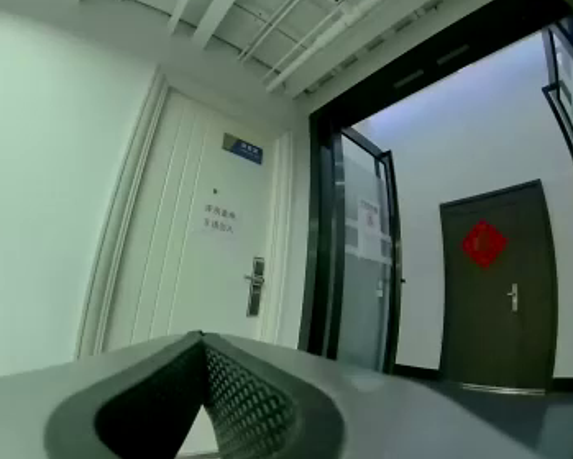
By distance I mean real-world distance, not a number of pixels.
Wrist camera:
Straight-line distance, point (x=337, y=36) to point (x=199, y=102): 3.1 feet.
Of point (x=381, y=100) and point (x=199, y=102), the one nearer the lens is point (x=199, y=102).
Between point (x=91, y=364) and point (x=337, y=36), the one that lies farther from the camera is point (x=337, y=36).
From the viewpoint of this photo, point (x=191, y=54) is 4.2 feet away.
The 3D distance between point (x=227, y=328) and point (x=191, y=54) comes to 5.4 feet.
Along the camera's viewing axis, point (x=366, y=18) is 4.0 feet out.
